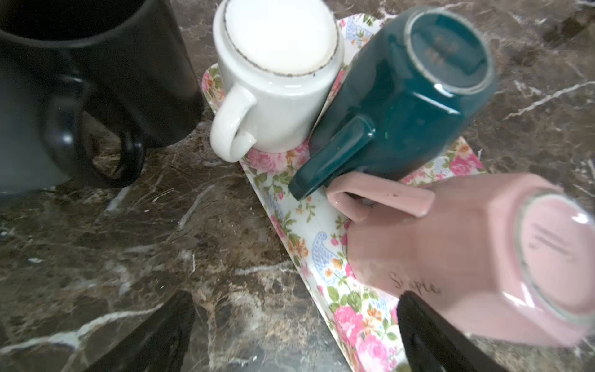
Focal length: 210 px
Operator: If the image were mistakenly rotated 180 degrees, which side of centre would the teal mug at pixel (420, 80) land on, right or left?
Robot: left
Operator: If things can only be pushed rightward in the camera's view, which of the white mug at pixel (277, 40) or the teal mug at pixel (420, 80) should be pushed to widen the gap between them?
Robot: the teal mug
Operator: If the photo were rotated 360 degrees, which side would the pink mug at pixel (484, 242) end up on, right or left?
Robot: right
